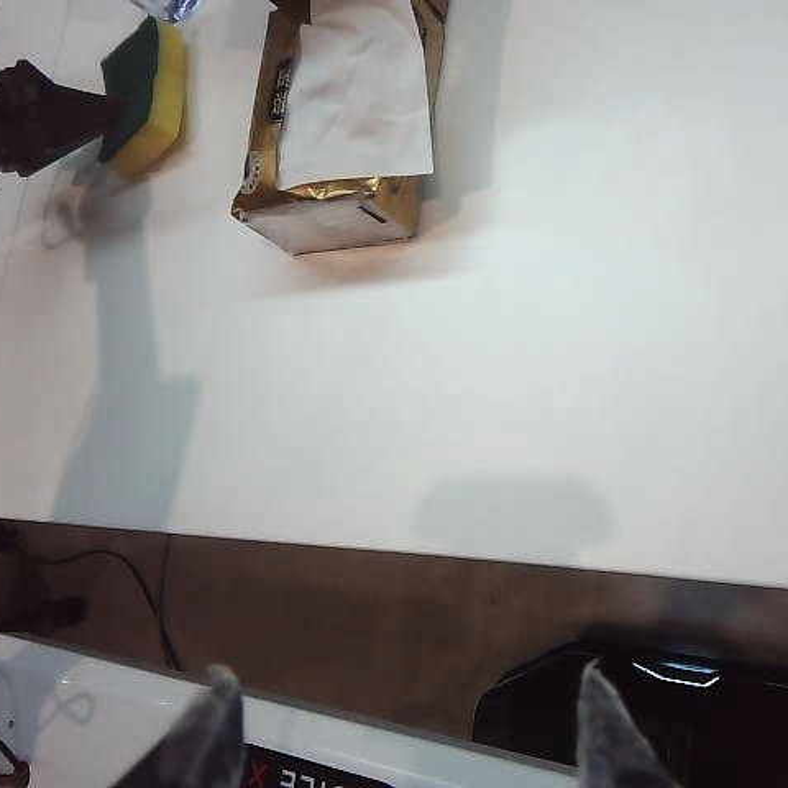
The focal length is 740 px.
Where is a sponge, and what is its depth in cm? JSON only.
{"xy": [145, 73], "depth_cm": 56.3}
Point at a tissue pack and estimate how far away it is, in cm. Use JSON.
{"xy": [334, 132], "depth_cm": 39.9}
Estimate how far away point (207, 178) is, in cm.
54.5
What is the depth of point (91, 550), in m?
1.730
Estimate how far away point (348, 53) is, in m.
0.399
